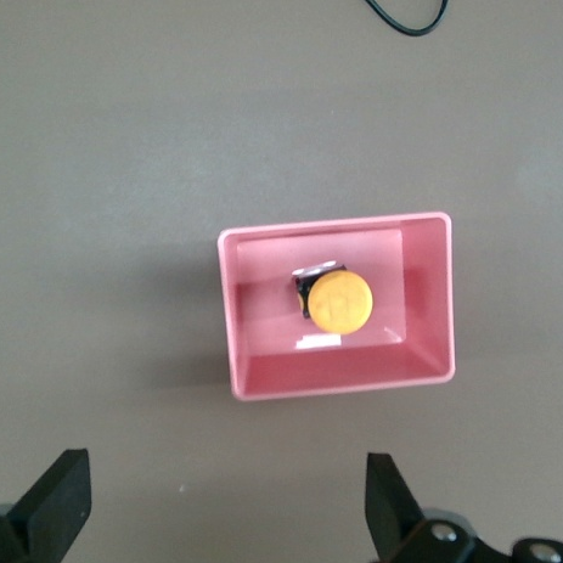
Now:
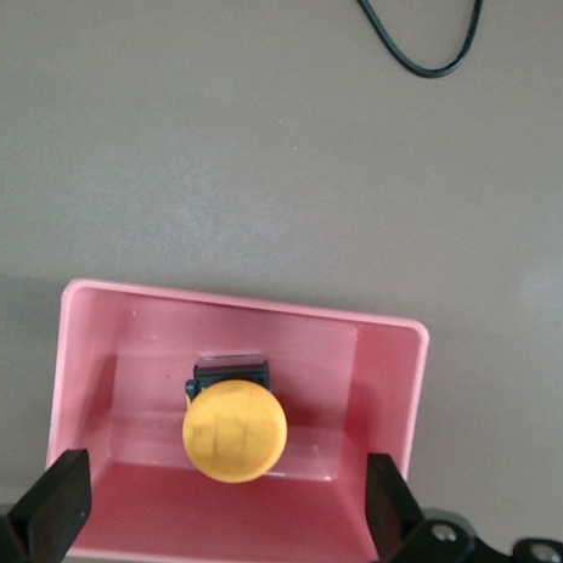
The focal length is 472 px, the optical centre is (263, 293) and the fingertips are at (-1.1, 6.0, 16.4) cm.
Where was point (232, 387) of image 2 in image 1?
[333, 275]
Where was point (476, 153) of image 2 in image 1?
[465, 84]
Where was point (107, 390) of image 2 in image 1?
[240, 309]
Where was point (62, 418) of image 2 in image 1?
[232, 320]
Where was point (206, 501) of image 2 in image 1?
[323, 363]
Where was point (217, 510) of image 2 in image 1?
[331, 367]
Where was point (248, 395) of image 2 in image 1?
[344, 278]
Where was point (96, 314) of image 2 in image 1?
[231, 254]
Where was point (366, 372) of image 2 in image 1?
[413, 259]
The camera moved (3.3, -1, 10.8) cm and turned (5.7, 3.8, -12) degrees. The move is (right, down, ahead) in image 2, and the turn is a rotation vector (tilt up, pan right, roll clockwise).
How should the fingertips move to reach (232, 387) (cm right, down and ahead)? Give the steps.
Same point in image 1: (333, 275)
Lens distortion: small
Corrected for the turn = (333, 275) rotated by (-5.7, -3.8, 12) degrees = (299, 333)
Disparity in x = 299 - 232 = 67 px
Pixels from centre = 299 - 263 = 36 px
Depth = (focal length × move right - pixels from centre × move ahead) / disparity = (472 × 3.3 - 36 × 10.8) / 67 = (1557.6 - 388.8) / 67 = 1168.8 / 67 = 17.4 cm
Right of the camera = (x - centre x) × depth / focal length = (232 - 263) × 17.4 / 472 = -1.1 cm
Down from the camera = (y - centre y) × depth / focal length = (387 - 293) × 17.4 / 472 = 3.5 cm
From the fingertips = (right, down, depth) - fingertips = (-1.1, 3.5, 17.4) - (-1.1, 6.0, 16.4) = (0.0, -2.5, 1.0) cm
Is that point where the fingertips would close? no
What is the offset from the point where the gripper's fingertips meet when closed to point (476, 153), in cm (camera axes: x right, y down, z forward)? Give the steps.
Same point in image 1: (465, 84)
Lens distortion: small
Corrected for the turn = (465, 84) rotated by (-5.7, -3.8, 12) degrees = (455, 182)
Disparity in y = 182 - 153 = 29 px
Pixels from centre = 182 - 293 = -111 px
Depth = (focal length × move down - pixels from centre × move ahead) / disparity = (472 × (-1) - (-111) × 10.8) / 29 = (-472 - (-1198.8)) / 29 = 726.8 / 29 = 25.1 cm
Right of the camera = (x - centre x) × depth / focal length = (476 - 263) × 25.1 / 472 = 11.3 cm
Down from the camera = (y - centre y) × depth / focal length = (153 - 293) × 25.1 / 472 = -7.4 cm
From the fingertips = (right, down, depth) - fingertips = (11.3, -7.4, 25.1) - (-1.1, 6.0, 16.4) = (12.4, -13.4, 8.7) cm
Is that point where the fingertips would close? no
